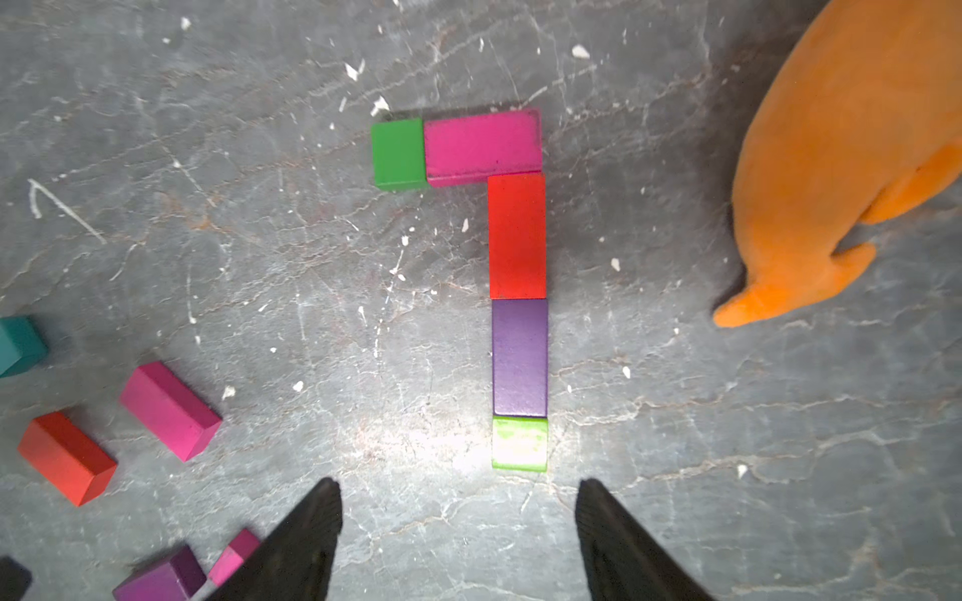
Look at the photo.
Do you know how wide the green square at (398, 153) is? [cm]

3 centimetres or so.

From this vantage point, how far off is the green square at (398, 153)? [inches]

Somewhere near 7 inches.

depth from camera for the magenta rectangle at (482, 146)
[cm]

Somewhere near 17 centimetres.

